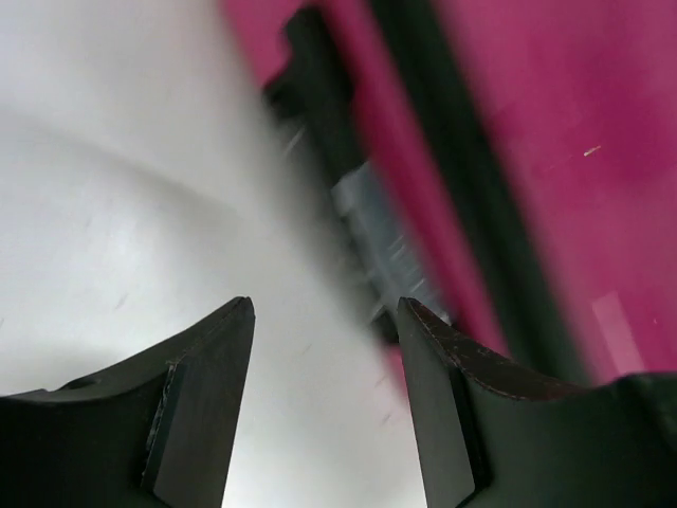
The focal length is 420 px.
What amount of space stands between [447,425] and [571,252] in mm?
129

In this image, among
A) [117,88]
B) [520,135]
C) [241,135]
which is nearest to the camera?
[520,135]

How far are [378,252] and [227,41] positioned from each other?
0.160 meters

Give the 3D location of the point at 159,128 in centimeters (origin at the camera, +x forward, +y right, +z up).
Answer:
(21.6, -9.6, 6.9)

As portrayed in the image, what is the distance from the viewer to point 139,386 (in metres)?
0.070

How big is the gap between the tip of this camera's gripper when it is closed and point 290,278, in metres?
0.113

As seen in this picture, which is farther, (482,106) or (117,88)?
(117,88)

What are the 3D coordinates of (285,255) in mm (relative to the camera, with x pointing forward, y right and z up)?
(259, -35, 3)

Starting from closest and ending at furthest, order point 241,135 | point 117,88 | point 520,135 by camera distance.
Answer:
1. point 520,135
2. point 117,88
3. point 241,135

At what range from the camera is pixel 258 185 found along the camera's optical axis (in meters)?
0.253

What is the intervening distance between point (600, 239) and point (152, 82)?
0.229 metres

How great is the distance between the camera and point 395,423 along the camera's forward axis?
0.997 feet

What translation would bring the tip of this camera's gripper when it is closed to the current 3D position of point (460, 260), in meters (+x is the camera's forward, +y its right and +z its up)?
(0.060, 0.066, 0.016)

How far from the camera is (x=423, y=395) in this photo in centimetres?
10.4

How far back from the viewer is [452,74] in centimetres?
16.8

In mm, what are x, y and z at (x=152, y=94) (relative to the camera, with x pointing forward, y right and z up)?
(217, -100, 87)

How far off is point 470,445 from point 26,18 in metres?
0.242

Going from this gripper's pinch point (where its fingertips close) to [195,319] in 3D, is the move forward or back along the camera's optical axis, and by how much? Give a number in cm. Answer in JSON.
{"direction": "forward", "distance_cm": 6.4}

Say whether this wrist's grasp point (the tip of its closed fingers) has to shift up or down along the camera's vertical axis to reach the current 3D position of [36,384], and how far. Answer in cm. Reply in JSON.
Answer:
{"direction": "down", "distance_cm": 3.4}

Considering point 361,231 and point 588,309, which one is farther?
point 361,231

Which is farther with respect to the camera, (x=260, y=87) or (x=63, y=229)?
(x=260, y=87)

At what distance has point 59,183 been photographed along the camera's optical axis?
182mm

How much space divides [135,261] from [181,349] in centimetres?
12.4

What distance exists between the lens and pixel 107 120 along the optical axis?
199mm

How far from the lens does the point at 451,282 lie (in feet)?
0.719

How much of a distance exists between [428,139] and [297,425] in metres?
0.178

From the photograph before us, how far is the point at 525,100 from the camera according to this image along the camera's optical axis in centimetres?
15.8
